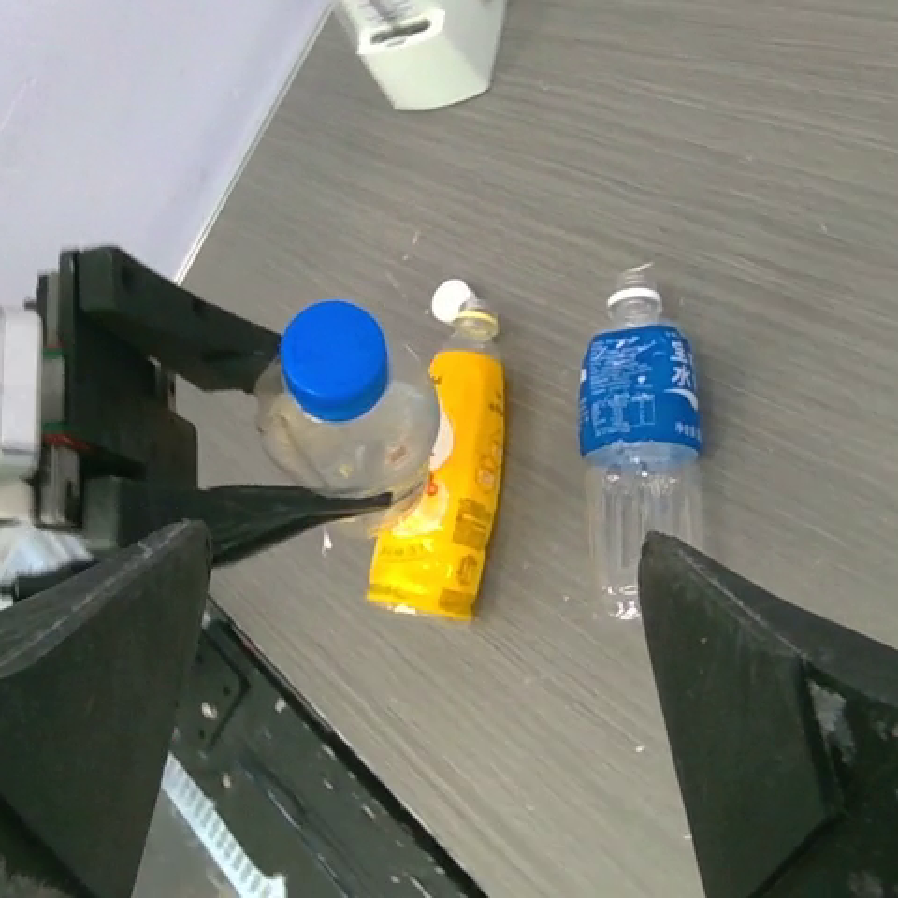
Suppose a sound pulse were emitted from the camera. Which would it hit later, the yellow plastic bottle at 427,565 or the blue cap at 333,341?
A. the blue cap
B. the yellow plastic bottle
B.
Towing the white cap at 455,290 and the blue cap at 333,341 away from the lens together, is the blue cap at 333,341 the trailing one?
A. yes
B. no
A.
